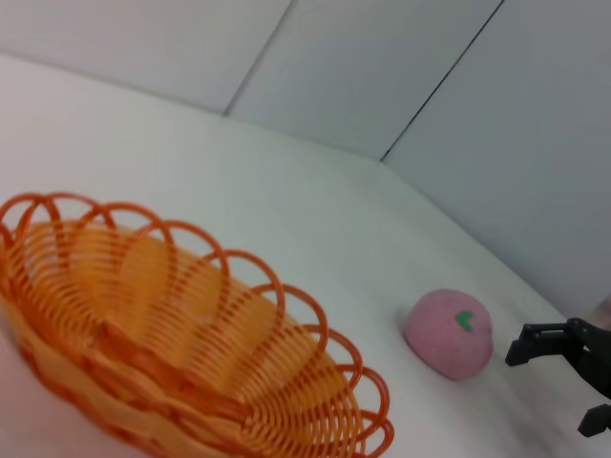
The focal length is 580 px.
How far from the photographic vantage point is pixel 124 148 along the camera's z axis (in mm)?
413

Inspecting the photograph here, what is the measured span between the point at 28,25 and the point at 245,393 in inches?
13.03

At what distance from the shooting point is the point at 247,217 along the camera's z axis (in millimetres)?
440

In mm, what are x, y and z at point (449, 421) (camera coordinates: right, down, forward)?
(94, 119, 368)

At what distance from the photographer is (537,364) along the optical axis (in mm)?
560

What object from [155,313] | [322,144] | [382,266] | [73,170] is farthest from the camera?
[322,144]

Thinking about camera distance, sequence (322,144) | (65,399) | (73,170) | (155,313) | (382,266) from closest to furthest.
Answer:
1. (65,399)
2. (155,313)
3. (73,170)
4. (382,266)
5. (322,144)

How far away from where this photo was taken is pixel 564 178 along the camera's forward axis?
81.8 cm

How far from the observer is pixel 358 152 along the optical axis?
871mm

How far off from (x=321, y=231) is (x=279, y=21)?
0.229 m

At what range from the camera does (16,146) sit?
0.334 metres

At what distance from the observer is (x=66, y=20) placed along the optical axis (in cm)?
44.7

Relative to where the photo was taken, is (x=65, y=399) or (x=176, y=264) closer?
(x=65, y=399)

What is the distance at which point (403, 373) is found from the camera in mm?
383

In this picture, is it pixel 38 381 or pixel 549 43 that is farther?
pixel 549 43

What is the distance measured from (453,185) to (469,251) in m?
0.147

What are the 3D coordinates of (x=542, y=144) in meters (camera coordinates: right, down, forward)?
(0.344, -0.124, 0.830)

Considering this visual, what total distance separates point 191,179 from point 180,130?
9.1cm

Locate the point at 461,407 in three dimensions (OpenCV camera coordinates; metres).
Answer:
(0.109, 0.118, 0.392)

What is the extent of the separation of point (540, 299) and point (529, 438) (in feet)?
1.394

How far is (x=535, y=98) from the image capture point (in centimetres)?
83.3

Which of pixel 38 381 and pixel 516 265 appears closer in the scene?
pixel 38 381

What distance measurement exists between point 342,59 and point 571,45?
346 mm
